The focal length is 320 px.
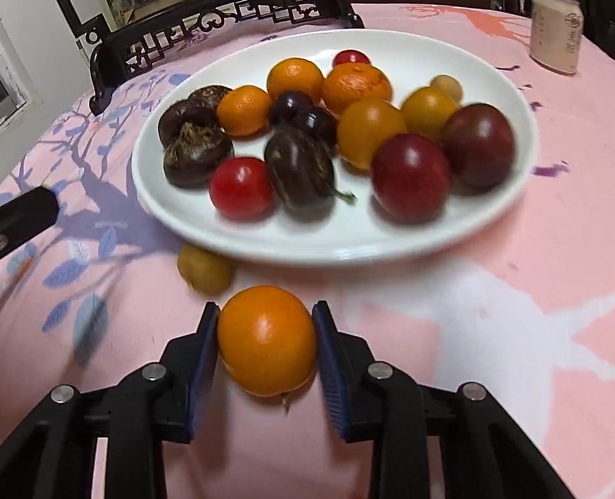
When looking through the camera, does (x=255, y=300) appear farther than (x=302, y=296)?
No

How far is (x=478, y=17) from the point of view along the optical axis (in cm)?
34.3

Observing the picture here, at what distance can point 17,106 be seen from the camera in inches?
30.65

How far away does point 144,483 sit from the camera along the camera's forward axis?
0.040 m

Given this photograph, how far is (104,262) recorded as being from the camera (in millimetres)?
169

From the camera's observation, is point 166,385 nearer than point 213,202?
Yes

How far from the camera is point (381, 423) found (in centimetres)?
6.6

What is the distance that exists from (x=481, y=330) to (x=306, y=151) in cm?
10.4

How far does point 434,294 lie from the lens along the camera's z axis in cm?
12.8

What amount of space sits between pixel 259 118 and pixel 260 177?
7.0 cm

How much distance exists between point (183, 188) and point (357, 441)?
0.156m

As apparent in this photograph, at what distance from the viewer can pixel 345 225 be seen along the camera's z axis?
0.148 metres

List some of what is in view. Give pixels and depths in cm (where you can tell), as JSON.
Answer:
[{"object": "table", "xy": [559, 229]}, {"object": "orange", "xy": [266, 339], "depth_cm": 9.8}, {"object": "plate", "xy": [179, 212]}]

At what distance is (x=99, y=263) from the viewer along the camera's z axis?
16.9 centimetres

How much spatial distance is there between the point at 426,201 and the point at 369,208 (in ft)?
0.111

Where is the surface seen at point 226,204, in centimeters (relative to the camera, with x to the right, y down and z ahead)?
(-3.7, -2.1, 14.4)

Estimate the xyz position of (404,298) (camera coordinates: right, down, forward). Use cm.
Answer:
(4.1, 2.0, 12.9)

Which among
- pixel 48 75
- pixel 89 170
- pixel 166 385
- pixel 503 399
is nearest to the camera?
pixel 166 385
